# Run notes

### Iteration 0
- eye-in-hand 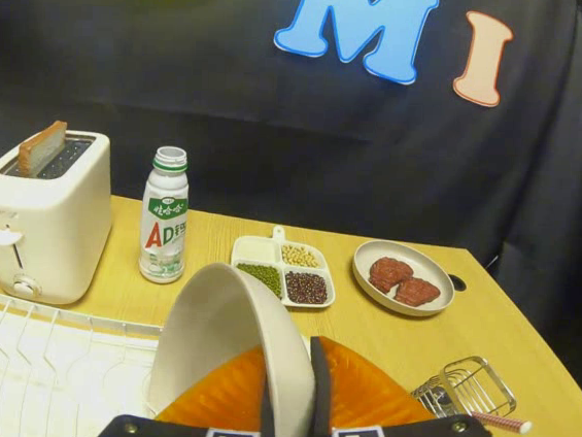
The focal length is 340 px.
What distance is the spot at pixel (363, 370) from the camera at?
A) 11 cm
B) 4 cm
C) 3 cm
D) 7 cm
A
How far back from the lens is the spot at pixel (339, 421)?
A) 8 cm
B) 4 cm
A
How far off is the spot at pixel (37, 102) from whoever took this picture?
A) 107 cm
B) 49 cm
B

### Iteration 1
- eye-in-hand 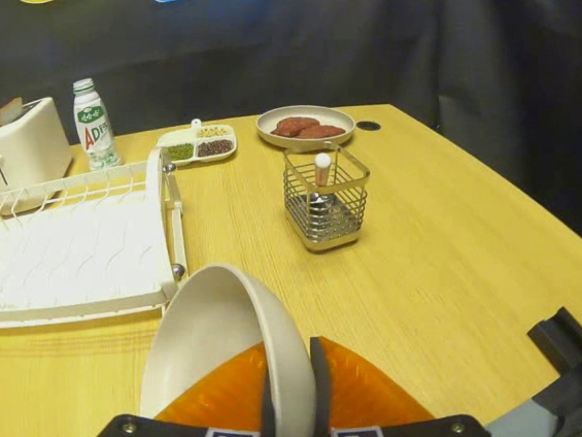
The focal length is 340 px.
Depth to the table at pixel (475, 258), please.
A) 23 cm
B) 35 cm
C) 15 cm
B

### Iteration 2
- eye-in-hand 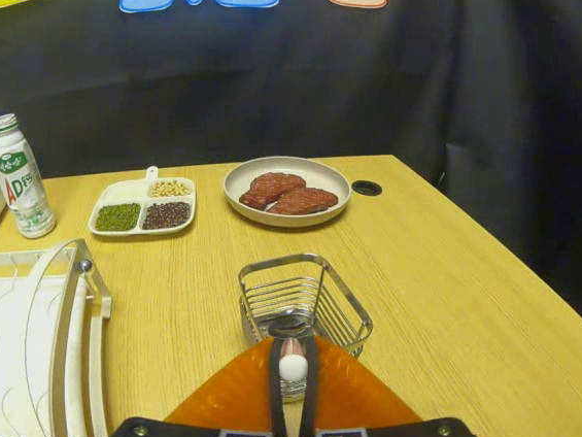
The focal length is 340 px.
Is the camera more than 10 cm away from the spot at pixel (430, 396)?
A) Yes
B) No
A
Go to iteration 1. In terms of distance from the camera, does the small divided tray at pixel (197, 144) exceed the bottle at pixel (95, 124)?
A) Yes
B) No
A
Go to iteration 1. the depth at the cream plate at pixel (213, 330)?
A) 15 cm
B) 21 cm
B
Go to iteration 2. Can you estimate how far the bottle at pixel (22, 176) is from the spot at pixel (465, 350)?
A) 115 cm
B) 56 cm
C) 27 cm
B
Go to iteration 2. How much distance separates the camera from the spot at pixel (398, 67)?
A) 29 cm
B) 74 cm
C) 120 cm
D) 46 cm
B
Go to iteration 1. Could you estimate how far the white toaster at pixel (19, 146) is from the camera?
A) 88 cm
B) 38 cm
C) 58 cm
B
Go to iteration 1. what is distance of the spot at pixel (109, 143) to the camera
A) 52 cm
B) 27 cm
A
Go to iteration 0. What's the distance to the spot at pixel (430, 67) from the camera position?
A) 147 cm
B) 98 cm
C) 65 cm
C
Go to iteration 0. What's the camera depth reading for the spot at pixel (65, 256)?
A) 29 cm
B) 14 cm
A
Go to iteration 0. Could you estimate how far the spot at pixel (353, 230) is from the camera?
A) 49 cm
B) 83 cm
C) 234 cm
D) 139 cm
B
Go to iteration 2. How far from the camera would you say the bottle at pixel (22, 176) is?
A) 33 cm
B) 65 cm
A
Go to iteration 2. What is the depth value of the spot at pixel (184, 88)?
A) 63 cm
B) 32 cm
A
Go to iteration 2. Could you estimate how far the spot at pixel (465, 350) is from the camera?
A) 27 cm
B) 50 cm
A
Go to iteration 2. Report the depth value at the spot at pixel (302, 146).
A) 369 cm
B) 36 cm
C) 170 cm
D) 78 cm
D
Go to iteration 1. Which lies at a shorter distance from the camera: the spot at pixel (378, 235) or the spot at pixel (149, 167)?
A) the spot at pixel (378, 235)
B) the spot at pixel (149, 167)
B
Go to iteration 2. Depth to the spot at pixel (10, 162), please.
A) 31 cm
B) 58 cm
A
